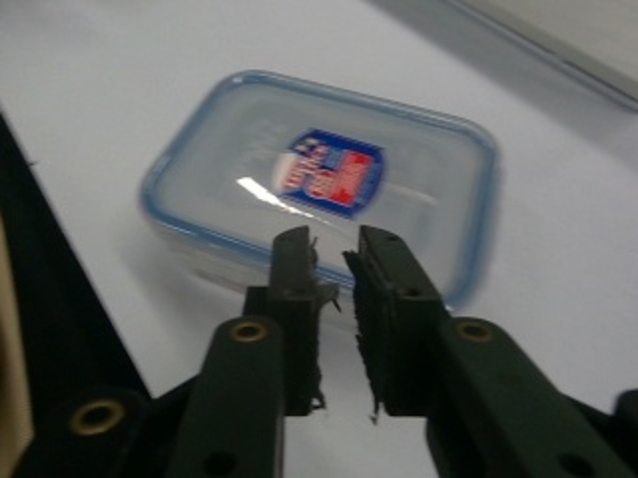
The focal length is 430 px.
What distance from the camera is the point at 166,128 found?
0.811 ft

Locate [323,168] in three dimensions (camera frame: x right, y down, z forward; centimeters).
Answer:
(0.2, -2.7, 16.4)

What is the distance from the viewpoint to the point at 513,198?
0.748ft

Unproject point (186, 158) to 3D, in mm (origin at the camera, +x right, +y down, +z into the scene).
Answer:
(-52, -32, 167)

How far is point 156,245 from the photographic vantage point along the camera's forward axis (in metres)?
0.206

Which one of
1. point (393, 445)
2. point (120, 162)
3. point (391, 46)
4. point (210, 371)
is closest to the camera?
point (210, 371)

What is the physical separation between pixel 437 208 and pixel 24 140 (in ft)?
0.753

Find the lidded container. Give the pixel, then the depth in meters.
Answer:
(321, 184), 0.160 meters

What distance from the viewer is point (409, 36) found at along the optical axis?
299mm

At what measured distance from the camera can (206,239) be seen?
0.498 feet

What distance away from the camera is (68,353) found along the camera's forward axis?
191mm

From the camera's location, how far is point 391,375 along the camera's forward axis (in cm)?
7.9

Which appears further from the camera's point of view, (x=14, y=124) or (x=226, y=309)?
(x=14, y=124)

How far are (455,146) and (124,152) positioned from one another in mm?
175

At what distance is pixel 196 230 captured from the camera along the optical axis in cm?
15.3

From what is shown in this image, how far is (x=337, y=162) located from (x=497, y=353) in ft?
0.362

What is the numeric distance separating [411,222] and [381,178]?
0.067 feet

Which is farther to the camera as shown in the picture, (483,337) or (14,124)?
(14,124)
